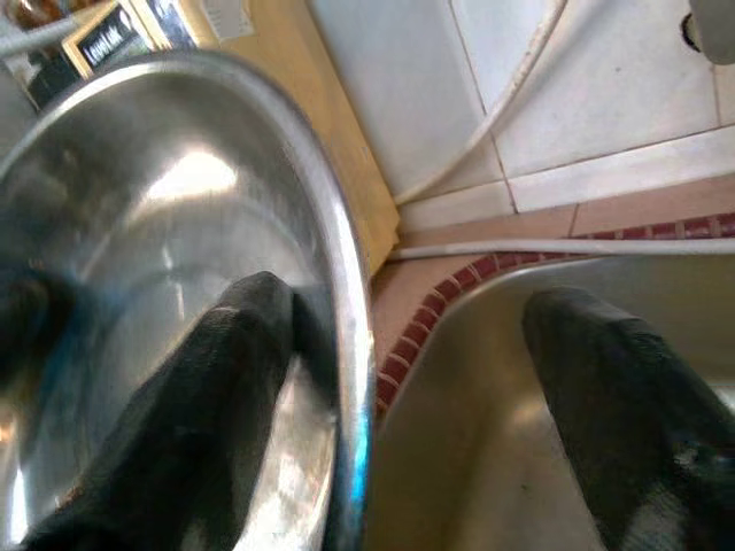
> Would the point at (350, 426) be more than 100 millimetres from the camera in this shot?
No
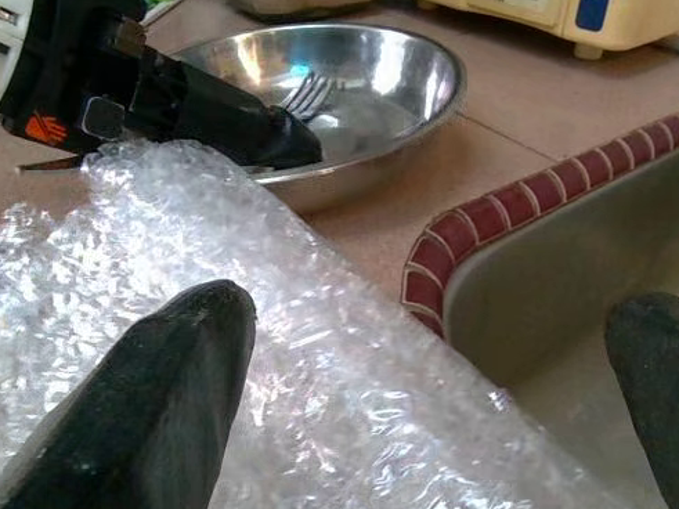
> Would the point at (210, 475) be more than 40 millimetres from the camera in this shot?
Yes
